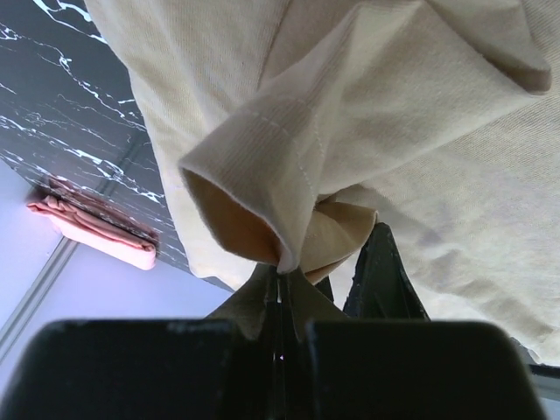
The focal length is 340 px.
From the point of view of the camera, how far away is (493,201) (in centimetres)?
15.3

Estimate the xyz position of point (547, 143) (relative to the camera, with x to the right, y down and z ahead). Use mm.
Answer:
(90, -24, 115)

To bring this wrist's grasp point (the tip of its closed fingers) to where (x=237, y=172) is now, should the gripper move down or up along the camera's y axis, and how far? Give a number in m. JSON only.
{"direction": "up", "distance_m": 0.029}

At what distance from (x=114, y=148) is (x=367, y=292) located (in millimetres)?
230

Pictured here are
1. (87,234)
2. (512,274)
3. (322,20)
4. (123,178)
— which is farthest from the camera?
(87,234)

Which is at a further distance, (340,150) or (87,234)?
(87,234)

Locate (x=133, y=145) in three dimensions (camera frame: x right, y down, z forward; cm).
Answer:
(-11.4, -5.2, 25.8)

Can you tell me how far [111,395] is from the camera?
0.030 meters

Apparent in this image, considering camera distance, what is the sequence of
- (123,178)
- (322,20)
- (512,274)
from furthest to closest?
(123,178) → (512,274) → (322,20)

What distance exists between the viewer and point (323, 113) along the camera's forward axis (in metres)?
0.098

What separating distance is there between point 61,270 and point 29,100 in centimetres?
65.5

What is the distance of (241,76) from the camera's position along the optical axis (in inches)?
5.11

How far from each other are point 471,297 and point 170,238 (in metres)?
0.421

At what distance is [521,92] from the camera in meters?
0.094

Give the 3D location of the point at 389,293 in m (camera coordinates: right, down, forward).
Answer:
(0.053, 0.040, 0.170)

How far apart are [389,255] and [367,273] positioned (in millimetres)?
18

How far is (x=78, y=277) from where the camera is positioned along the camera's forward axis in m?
0.792

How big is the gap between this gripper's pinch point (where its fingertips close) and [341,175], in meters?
0.047

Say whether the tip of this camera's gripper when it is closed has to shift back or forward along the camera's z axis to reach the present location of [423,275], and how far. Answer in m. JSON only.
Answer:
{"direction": "forward", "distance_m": 0.094}

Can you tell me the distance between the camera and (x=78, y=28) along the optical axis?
158 millimetres

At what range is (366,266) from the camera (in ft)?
0.550

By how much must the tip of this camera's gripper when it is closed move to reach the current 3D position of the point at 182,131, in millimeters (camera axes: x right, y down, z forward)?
(-54, -65, 40)

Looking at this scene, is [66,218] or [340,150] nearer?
[340,150]

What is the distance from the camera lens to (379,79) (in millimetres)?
108

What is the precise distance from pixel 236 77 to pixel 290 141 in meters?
0.055

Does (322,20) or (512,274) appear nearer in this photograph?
(322,20)

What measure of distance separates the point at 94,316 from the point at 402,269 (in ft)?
2.658
